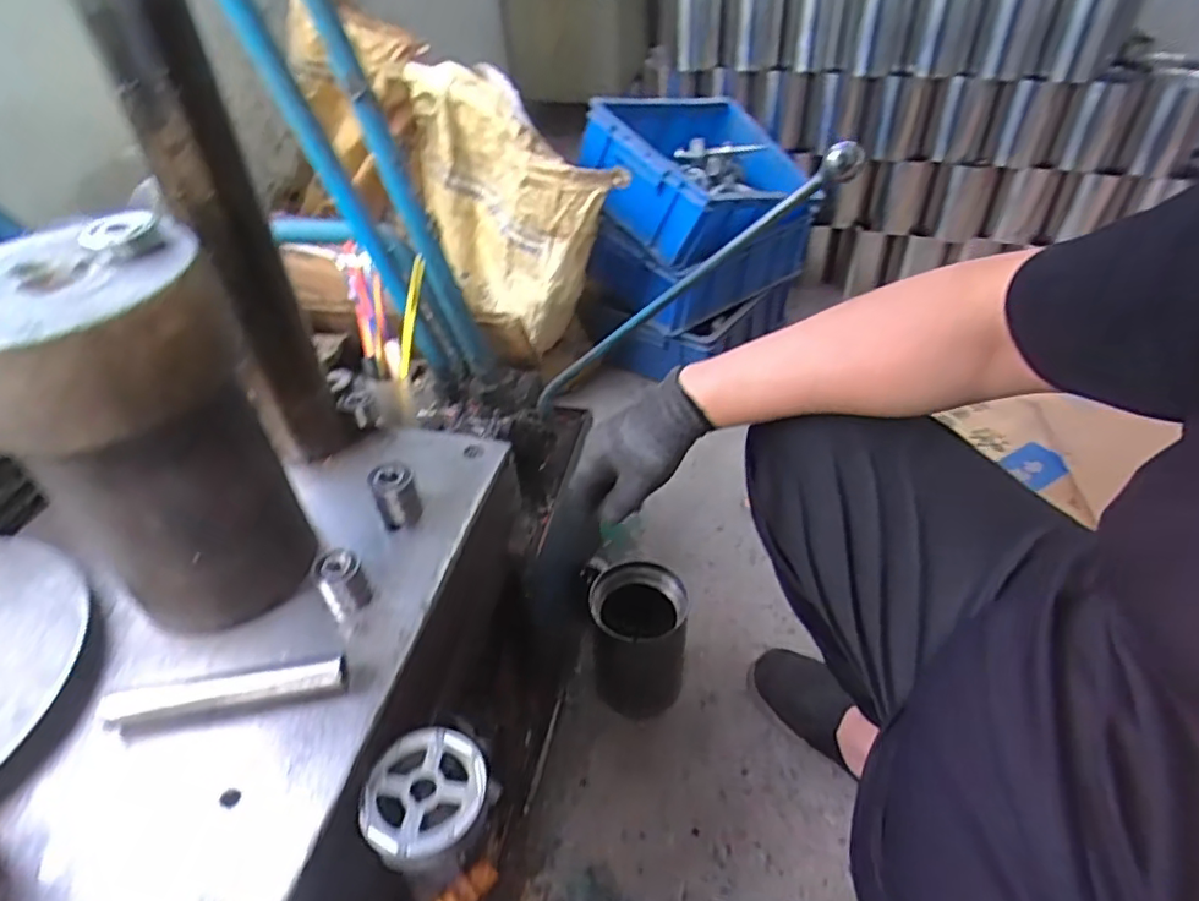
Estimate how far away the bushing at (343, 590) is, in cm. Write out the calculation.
Endpoints: (327, 551), (357, 612)
Actual span ≈ 5.0 cm
Apparent span = √((357 - 327)² + (612 - 551)²) = 68 px
Focal length ≈ 700 px
Depth = focal length · actual span / apparent span = 700 · 5.0 / 68 = 51.5 cm
